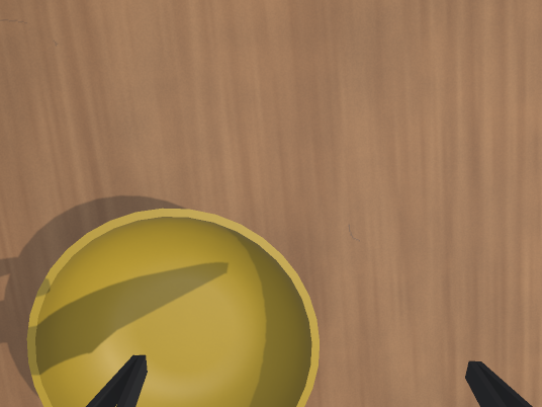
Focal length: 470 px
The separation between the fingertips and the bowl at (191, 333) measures 10.3 cm.
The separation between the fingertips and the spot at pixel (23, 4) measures 17.4 cm.
